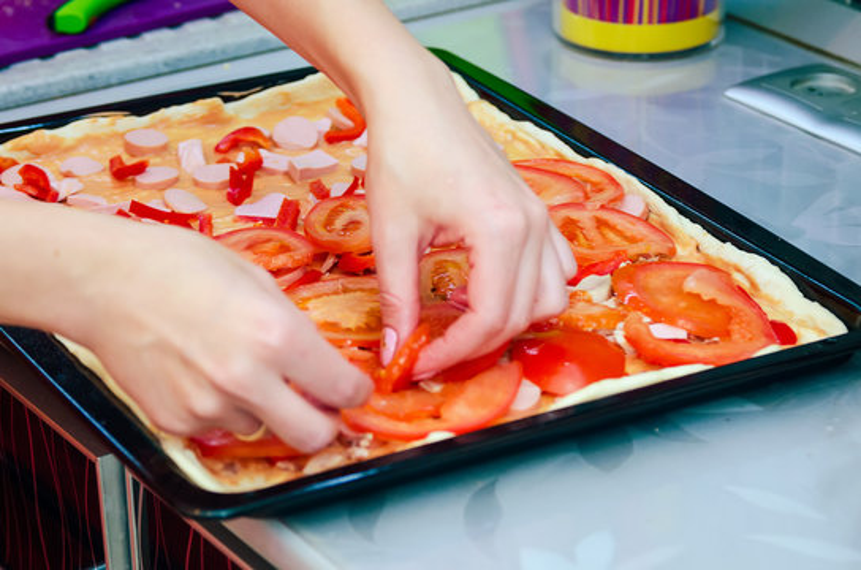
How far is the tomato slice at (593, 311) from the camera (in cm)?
94.0
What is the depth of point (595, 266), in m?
0.976
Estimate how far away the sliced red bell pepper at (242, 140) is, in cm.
110.9
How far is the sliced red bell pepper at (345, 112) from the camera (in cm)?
112.0
